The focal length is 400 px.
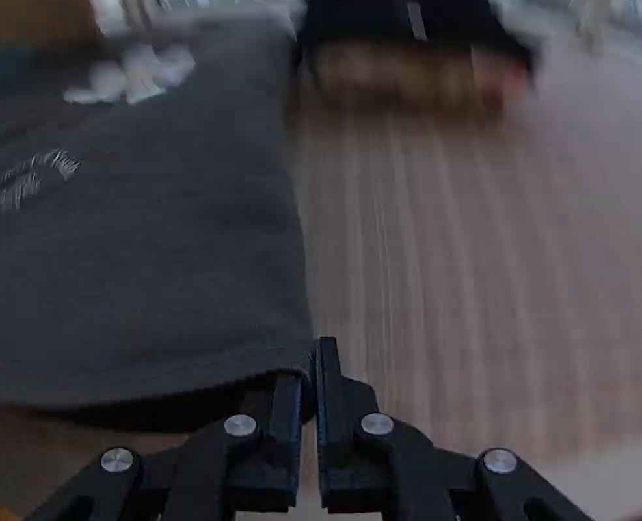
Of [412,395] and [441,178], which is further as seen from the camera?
[441,178]

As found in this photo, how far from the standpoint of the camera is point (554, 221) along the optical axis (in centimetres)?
35.9

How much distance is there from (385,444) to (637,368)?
1.117ft

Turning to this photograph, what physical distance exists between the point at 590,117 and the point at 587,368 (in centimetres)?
39.7

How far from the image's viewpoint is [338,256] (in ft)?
1.122

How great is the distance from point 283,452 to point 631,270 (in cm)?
41.5

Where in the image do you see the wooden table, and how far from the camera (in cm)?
(535, 230), 35.2 cm

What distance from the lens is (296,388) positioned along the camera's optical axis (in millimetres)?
96

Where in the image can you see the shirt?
(99, 250)

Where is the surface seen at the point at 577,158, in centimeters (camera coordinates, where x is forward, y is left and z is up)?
(41.3, -32.2, 12.4)

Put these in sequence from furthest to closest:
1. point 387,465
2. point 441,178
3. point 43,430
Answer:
point 441,178, point 43,430, point 387,465

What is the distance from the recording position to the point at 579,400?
259 millimetres

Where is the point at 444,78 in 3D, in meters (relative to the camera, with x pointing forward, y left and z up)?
(0.396, -0.139, 0.201)

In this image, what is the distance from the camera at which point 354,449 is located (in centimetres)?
7.7

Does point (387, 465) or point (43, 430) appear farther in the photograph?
point (43, 430)

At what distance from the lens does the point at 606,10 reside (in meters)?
0.561

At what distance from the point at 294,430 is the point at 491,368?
0.811 ft

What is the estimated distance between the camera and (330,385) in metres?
0.096

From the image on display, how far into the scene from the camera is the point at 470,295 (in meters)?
0.316
